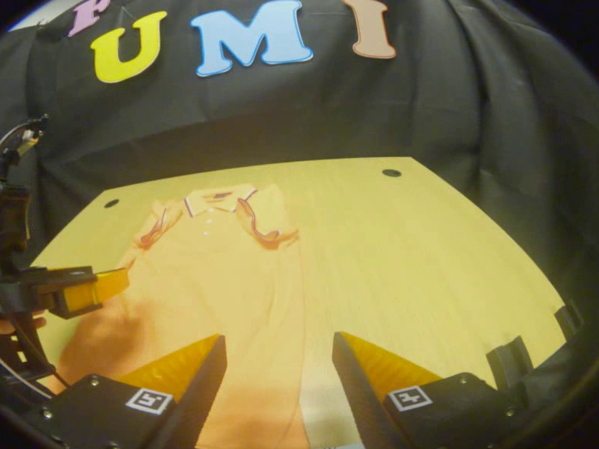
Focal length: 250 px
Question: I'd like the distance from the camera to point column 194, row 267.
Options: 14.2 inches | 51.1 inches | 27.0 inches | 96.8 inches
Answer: 14.2 inches

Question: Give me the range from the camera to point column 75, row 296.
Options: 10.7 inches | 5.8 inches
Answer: 5.8 inches

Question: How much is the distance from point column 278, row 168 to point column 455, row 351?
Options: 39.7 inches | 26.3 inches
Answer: 26.3 inches

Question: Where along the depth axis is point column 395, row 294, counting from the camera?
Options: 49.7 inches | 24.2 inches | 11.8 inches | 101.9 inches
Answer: 11.8 inches

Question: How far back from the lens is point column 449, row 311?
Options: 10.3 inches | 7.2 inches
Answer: 10.3 inches

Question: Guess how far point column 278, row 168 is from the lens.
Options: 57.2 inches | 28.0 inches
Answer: 28.0 inches

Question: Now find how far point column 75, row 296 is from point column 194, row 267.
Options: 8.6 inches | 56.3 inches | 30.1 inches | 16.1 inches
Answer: 8.6 inches

